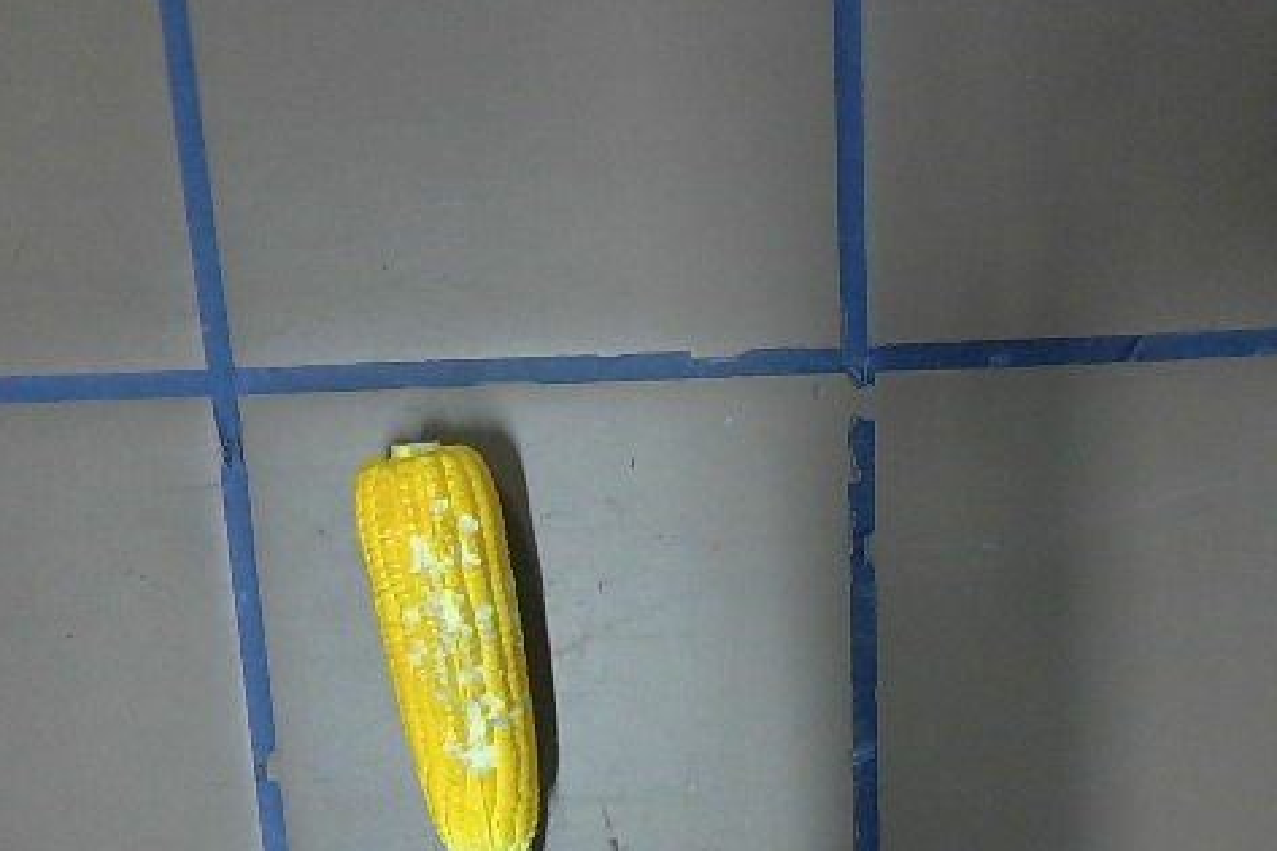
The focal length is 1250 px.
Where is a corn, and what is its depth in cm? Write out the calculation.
Position in the image: (433, 538)
Opposite edges: (395, 689), (525, 666)
Span in pixels = sqrt((525 - 395)**2 + (689 - 666)**2) = 132 px
Real span ~ 4.8 cm
Depth = focal length * real span / span in pixels = 1250 * 4.8 / 132 = 45.5 cm
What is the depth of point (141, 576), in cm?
48.7
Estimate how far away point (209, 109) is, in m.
0.449
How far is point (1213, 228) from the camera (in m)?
0.456
